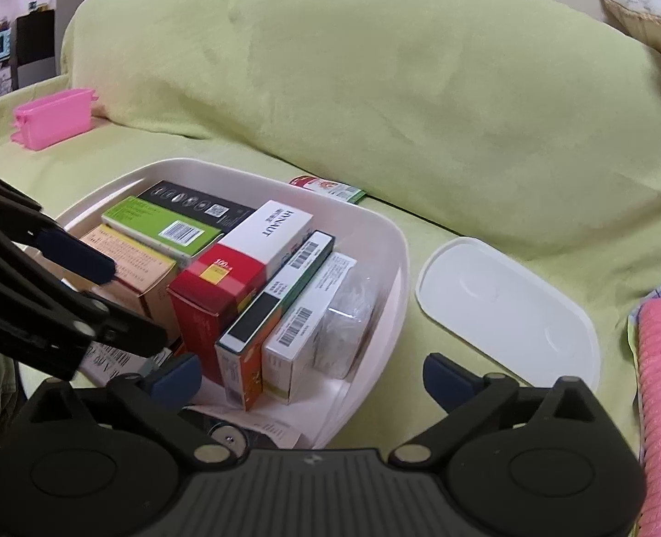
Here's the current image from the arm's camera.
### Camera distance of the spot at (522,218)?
Somewhere near 46.8 cm.

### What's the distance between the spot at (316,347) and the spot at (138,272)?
Just about 15.0 cm.

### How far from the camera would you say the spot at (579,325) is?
I'd say 40.5 cm.

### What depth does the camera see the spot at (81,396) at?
That's 6.9 cm.

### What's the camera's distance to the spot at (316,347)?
Depth: 26.7 cm.

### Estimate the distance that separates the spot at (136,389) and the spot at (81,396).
About 1.7 cm.

